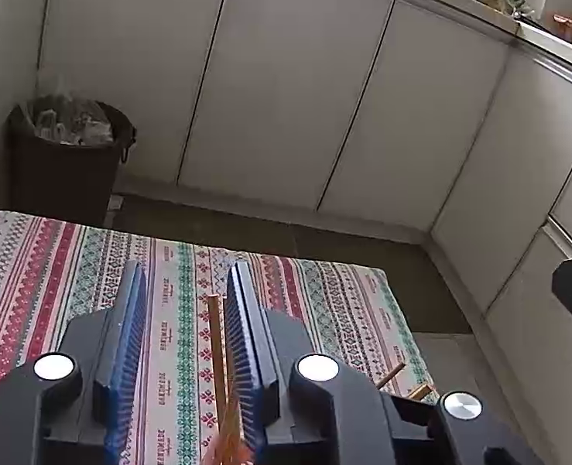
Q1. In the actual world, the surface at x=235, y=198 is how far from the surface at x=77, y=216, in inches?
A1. ~17.9 in

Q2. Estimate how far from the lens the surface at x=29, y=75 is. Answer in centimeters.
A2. ~91.5 cm

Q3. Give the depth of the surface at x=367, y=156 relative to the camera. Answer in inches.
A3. ~50.7 in

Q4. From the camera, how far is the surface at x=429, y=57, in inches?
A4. ~45.0 in

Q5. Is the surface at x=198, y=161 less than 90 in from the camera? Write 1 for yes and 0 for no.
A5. 1

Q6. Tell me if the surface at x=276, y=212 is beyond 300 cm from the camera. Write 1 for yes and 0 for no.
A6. 0

